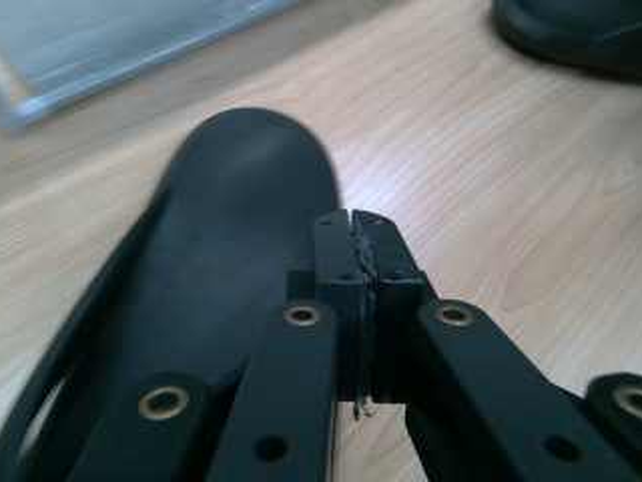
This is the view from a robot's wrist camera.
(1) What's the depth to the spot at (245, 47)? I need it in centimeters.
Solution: 29.4 cm.
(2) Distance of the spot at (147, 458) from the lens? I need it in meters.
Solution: 0.049 m.
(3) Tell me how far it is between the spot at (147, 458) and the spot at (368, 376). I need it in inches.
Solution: 1.8 in.
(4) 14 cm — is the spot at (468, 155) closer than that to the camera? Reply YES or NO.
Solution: NO.
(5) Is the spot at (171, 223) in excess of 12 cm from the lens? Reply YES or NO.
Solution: YES.
